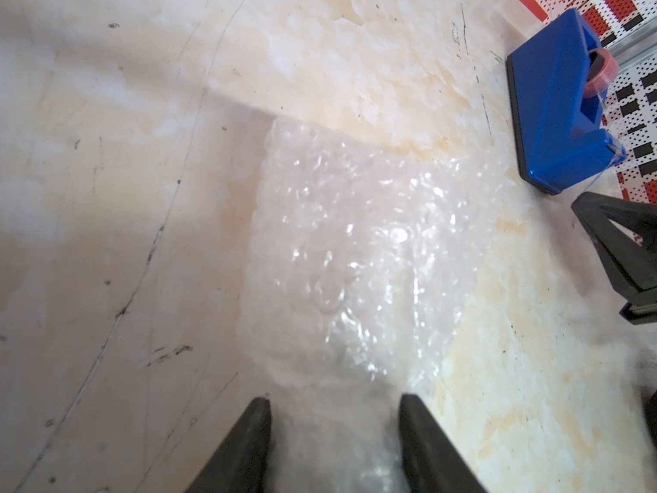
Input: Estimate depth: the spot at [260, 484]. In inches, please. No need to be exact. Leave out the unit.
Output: 3
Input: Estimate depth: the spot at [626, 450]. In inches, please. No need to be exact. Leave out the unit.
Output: 11
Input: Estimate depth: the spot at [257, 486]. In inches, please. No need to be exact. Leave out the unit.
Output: 3
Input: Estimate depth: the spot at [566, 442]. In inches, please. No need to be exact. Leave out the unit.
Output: 9
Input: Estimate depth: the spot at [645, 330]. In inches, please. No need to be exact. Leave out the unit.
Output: 15
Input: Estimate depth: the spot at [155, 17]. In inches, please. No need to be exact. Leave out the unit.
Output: 5
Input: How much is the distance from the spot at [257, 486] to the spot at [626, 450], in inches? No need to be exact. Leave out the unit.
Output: 15
